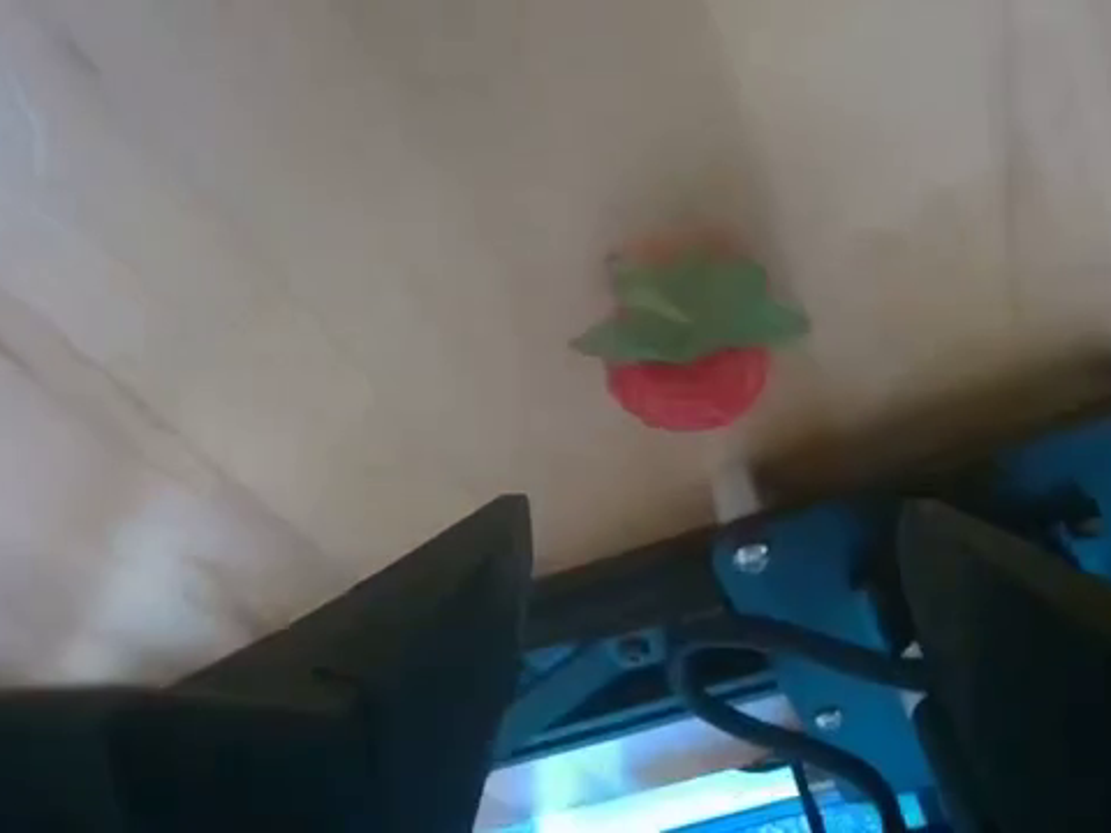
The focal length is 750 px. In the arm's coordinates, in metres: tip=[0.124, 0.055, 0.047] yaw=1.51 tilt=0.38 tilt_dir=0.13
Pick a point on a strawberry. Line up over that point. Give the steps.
Strawberry: pixel (688, 343)
Going straight down, the gripper lands at: (686, 302)
Offset right in the image ≈ -0.001 m
Offset up in the image ≈ -0.007 m
Image right, in the arm's axes = (cos(yaw), sin(yaw)) = (cos(1.51), sin(1.51)) = (0.061, 0.998)
Image up, in the arm's axes = (-sin(yaw), cos(yaw)) = (-0.998, 0.061)
Move = offset right × image right + offset up × image up = -0.001 × (0.061, 0.998) + (-0.007) × (-0.998, 0.061) = (0.007, -0.001) m
Goal = tip + move = (0.124, 0.055) + (0.007, -0.001) = (0.131, 0.054) m
Length of the move = √(0.007² + (-0.001)²) = 0.007 m
Already lined up (within 0.02 m)? 0.007 < 0.02, so yes
